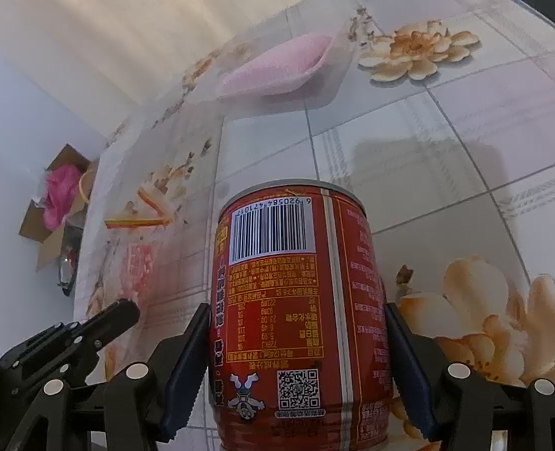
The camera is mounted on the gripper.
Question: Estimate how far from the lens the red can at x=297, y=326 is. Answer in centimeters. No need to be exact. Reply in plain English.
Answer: In camera coordinates, the red can at x=297, y=326 has a depth of 8 centimeters.

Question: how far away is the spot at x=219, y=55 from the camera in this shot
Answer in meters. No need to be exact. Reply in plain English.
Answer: The spot at x=219, y=55 appears at a camera distance of 0.44 meters.

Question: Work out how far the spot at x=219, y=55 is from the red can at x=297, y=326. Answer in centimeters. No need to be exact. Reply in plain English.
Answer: The 3D distance between the spot at x=219, y=55 and the red can at x=297, y=326 comes to 48 centimeters.

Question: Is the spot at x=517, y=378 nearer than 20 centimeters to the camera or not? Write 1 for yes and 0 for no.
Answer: 1

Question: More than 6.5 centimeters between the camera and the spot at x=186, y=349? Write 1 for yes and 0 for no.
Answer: 1

